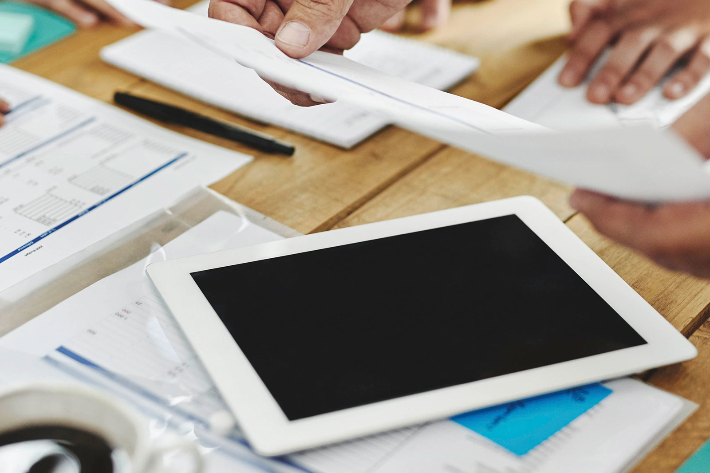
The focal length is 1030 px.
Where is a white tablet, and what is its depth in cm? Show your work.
Position in the image: (407, 320)
Edges: (185, 333), (649, 307)
Apparent size = √((649 − 185)² + (333 − 307)²) = 465 px
Physical size ≈ 23.8 cm
Distance from the camera = focal length × physical size ÷ apparent size = 1030 × 23.8 ÷ 465 = 52.7 cm
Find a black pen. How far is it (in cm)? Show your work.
Position in the image: (203, 124)
Edges: (113, 95), (294, 151)
Apparent size = √((294 − 113)² + (151 − 95)²) = 189 px
Physical size ≈ 13.4 cm
Distance from the camera = focal length × physical size ÷ apparent size = 1030 × 13.4 ÷ 189 = 73.0 cm
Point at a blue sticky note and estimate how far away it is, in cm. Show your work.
Position in the image: (532, 417)
Edges: (454, 421), (610, 392)
Apparent size = √((610 − 454)² + (421 − 392)²) = 159 px
Physical size ≈ 7.6 cm
Distance from the camera = focal length × physical size ÷ apparent size = 1030 × 7.6 ÷ 159 = 49.2 cm
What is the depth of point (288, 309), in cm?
53.2
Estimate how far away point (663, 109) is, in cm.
77.8
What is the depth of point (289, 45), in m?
0.612
